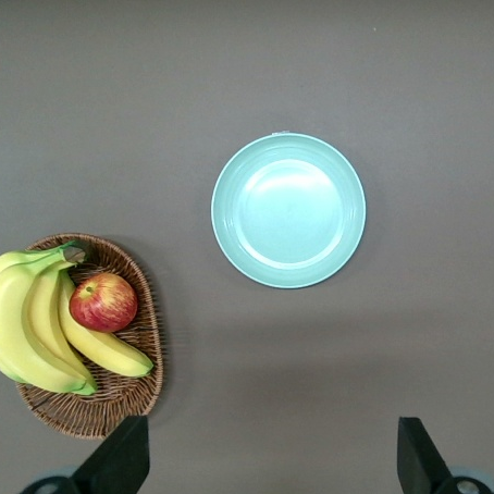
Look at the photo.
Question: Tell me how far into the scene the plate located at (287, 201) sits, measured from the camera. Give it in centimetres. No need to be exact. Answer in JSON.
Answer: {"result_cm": 56}

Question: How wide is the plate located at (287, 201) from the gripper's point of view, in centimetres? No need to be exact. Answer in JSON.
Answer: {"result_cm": 20}

